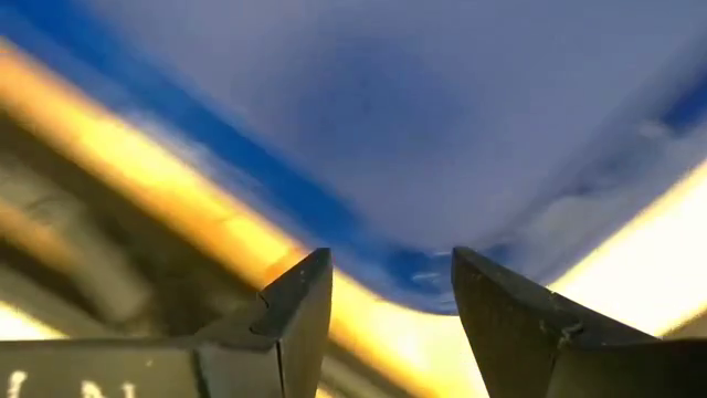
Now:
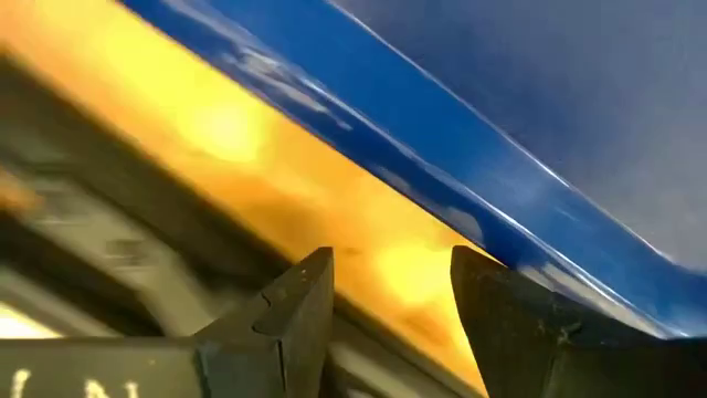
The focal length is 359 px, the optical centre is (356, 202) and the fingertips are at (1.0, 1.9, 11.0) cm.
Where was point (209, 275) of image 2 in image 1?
[126, 242]
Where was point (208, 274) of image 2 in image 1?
[125, 241]
